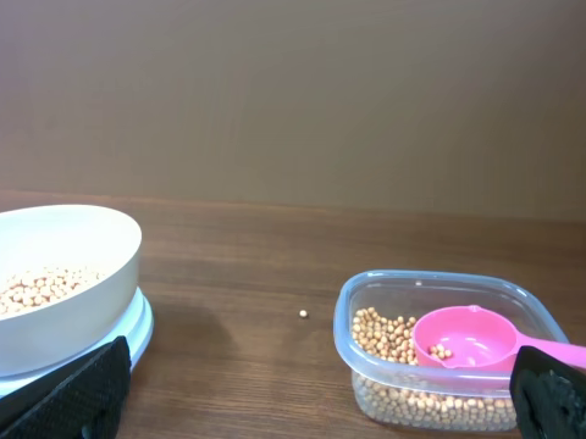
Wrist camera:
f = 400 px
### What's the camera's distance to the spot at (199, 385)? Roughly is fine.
32 cm.

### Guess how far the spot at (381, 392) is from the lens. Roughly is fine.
26 cm.

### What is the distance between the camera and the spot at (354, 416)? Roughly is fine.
29 cm.

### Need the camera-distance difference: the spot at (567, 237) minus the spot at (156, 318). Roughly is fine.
15 cm.

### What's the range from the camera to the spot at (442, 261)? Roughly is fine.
49 cm.

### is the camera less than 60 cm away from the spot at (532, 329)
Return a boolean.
True

